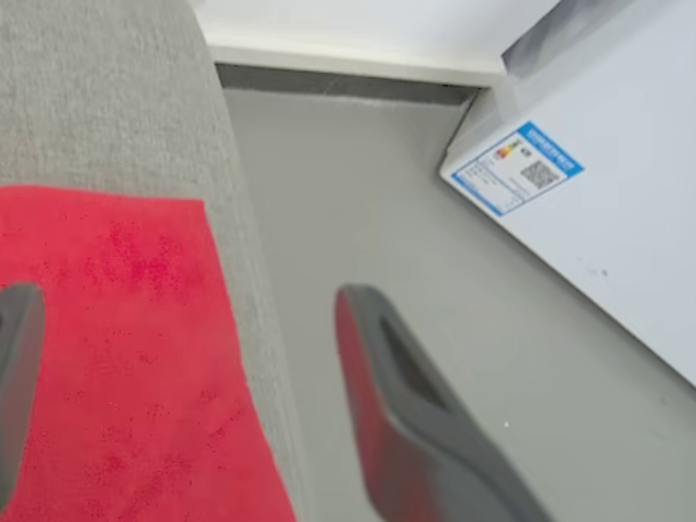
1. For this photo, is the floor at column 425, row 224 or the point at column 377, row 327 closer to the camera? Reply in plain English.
The point at column 377, row 327, by the look of it.
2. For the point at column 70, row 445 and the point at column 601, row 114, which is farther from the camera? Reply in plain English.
Farther: the point at column 601, row 114
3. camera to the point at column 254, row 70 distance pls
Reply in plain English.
The camera is 0.733 m from the point at column 254, row 70.
